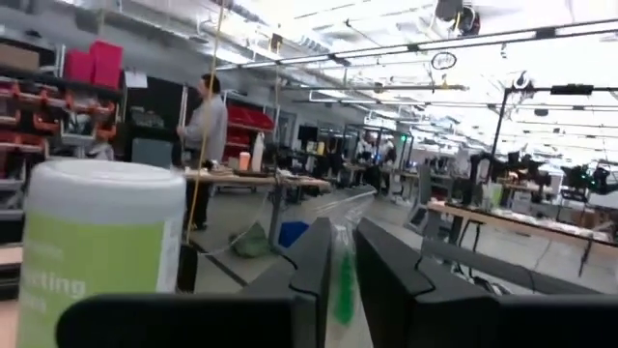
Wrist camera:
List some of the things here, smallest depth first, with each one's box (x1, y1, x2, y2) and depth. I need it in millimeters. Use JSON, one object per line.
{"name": "white and green canister", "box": [17, 160, 185, 348], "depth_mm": 208}
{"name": "cardboard box", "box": [0, 44, 40, 71], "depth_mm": 1549}
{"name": "red storage bin", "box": [65, 49, 95, 83], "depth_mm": 1771}
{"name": "red storage bin", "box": [90, 41, 123, 89], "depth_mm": 1822}
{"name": "wooden workbench", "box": [428, 201, 618, 257], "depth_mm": 1964}
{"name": "wooden workbench", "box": [184, 170, 330, 188], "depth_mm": 2322}
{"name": "green bag", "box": [229, 222, 271, 258], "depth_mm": 3056}
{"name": "white bottle", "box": [251, 132, 265, 172], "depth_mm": 3095}
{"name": "red storage bin", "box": [246, 110, 274, 130], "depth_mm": 4623}
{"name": "black monitor", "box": [297, 126, 319, 142], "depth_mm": 5274}

